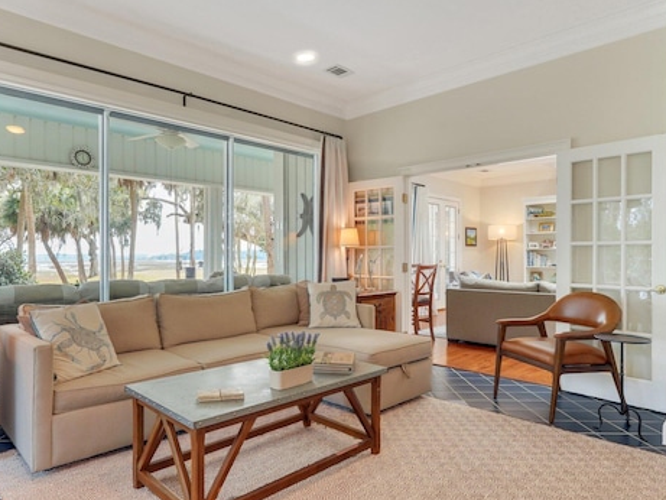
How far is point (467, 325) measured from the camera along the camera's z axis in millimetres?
5577

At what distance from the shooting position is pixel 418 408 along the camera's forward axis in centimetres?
331

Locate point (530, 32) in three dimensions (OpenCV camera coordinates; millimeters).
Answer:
(1596, -1768, 3732)

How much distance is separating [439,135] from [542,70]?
104 centimetres

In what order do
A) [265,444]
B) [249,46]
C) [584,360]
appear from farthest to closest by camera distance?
[249,46]
[584,360]
[265,444]

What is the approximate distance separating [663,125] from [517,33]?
50.4 inches

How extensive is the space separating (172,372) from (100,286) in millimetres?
1307

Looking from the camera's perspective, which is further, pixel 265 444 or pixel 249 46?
pixel 249 46

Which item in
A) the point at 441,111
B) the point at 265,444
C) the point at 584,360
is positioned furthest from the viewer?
the point at 441,111

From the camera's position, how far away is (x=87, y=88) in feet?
10.6

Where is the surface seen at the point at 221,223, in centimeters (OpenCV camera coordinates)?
(-113, -27, 441)

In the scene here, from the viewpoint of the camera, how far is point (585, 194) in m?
3.69

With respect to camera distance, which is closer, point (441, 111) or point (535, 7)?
point (535, 7)

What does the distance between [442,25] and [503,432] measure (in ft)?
9.79

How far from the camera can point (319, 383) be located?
7.32 feet

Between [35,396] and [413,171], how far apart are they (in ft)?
12.8

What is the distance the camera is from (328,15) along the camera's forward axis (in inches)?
132

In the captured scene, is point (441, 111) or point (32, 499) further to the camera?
point (441, 111)

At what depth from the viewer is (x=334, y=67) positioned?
4.31m

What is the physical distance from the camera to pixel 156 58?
366 centimetres

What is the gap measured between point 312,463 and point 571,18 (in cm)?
366

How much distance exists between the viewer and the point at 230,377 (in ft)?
7.52

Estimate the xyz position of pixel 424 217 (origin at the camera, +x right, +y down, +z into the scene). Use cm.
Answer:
(163, -59, 824)
